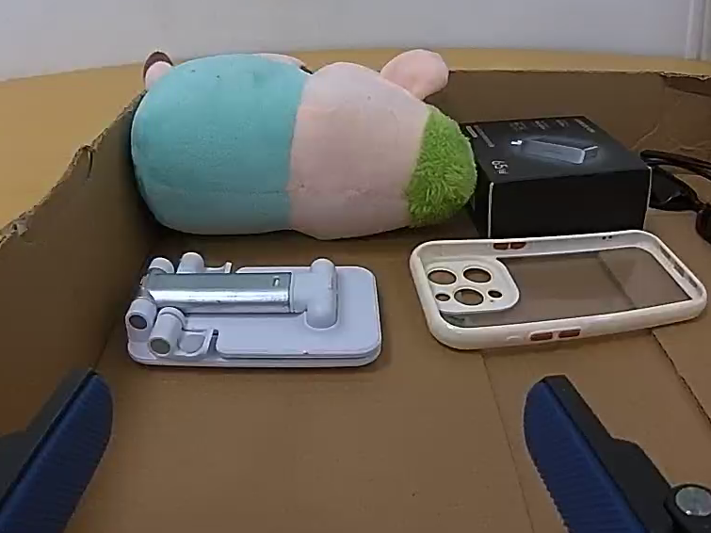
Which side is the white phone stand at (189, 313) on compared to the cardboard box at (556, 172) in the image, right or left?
left
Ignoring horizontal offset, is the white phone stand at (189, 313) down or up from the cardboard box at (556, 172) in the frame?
down
